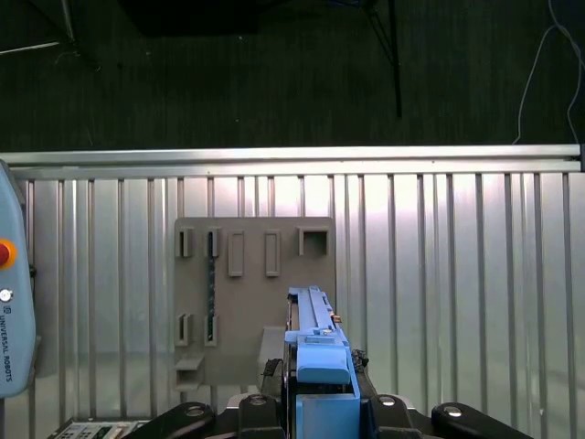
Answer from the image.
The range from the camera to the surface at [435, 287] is 48 cm.
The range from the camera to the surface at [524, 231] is 48 cm.
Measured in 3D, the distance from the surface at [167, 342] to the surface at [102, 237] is 16 cm.
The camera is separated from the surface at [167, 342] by 47 cm.
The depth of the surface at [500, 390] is 48 cm.
